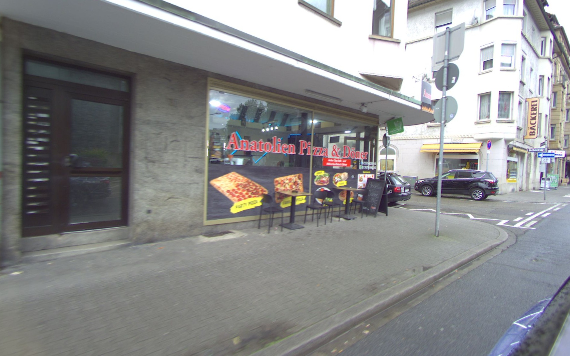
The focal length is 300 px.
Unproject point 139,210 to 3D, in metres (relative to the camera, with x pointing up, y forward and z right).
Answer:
(-0.51, 4.85, -2.36)

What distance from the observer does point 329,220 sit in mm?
7499

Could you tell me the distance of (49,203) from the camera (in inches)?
170

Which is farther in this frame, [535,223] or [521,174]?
[521,174]

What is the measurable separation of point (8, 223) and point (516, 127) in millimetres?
24628

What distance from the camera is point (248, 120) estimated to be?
11272mm

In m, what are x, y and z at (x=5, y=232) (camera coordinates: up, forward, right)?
(-0.66, 3.77, -3.54)

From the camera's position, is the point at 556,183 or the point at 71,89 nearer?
the point at 71,89

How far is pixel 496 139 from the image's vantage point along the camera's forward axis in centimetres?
1991

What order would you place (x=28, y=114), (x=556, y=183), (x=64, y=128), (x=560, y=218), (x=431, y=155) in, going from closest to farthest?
(x=28, y=114)
(x=64, y=128)
(x=560, y=218)
(x=431, y=155)
(x=556, y=183)

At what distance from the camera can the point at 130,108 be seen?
4.98 m

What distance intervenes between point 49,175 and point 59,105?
3.26 ft

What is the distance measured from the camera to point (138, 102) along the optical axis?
187 inches

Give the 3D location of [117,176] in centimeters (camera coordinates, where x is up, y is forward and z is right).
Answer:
(2, 491, -275)

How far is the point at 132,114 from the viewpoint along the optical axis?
4967 mm

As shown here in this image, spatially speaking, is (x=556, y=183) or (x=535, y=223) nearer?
(x=535, y=223)

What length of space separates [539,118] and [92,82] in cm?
2864

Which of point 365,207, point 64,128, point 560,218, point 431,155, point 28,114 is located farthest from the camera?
point 431,155

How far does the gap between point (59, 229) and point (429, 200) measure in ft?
51.3

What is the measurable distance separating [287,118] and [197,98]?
23.1 feet

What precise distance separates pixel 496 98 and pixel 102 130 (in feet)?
74.5

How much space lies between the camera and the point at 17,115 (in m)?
3.80

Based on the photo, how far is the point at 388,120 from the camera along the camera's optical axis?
30.8ft
